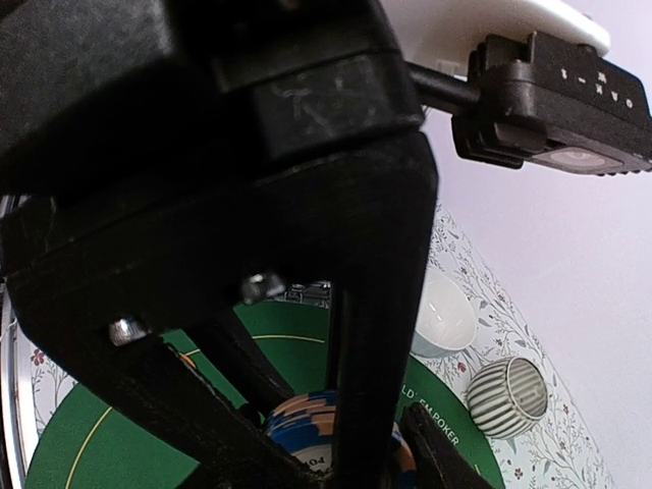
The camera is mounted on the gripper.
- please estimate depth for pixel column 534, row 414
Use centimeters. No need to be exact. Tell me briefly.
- That's 33 centimeters.
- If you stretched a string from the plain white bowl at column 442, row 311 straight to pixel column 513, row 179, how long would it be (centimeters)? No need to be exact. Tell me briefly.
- Straight line: 31 centimeters.
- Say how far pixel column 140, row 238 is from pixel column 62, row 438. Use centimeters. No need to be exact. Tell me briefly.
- About 29 centimeters, straight-line.
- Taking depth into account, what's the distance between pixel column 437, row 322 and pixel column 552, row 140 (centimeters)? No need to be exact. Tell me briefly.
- About 38 centimeters apart.
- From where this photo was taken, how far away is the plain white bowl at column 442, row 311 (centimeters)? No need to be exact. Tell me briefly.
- 42 centimeters.
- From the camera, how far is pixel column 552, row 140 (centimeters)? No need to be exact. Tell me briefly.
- The camera is 7 centimeters from pixel column 552, row 140.
